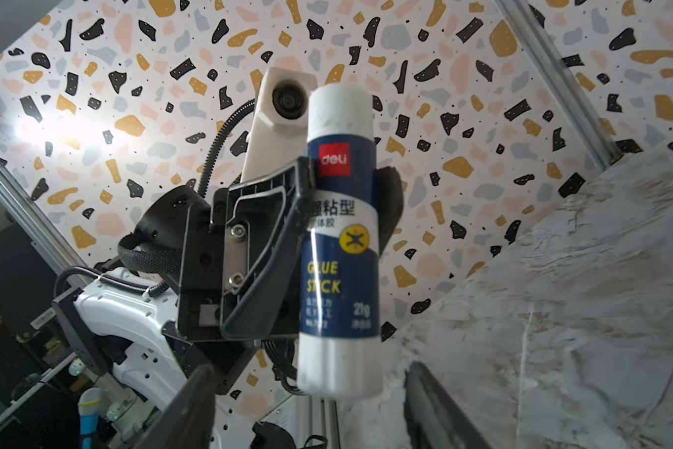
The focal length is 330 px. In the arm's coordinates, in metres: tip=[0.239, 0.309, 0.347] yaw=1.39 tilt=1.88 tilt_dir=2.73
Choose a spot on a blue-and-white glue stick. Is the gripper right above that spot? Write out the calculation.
Blue-and-white glue stick: at (340, 266)
Going straight down, the gripper lands at: (307, 380)
Offset right in the image ≈ 0.025 m
Offset up in the image ≈ 0.004 m
Image right, in the arm's axes = (cos(yaw), sin(yaw)) = (cos(1.39), sin(1.39)) = (0.180, 0.984)
Image up, in the arm's axes = (-sin(yaw), cos(yaw)) = (-0.984, 0.180)
Move = offset right × image right + offset up × image up = 0.025 × (0.180, 0.984) + 0.004 × (-0.984, 0.180) = (0.001, 0.025) m
Target = tip + move = (0.239, 0.309) + (0.001, 0.025) = (0.240, 0.334) m
Length of the move = √(0.001² + 0.025²) = 0.025 m
Lined up (within 0.02 m)? 0.025 ≥ 0.02, so no
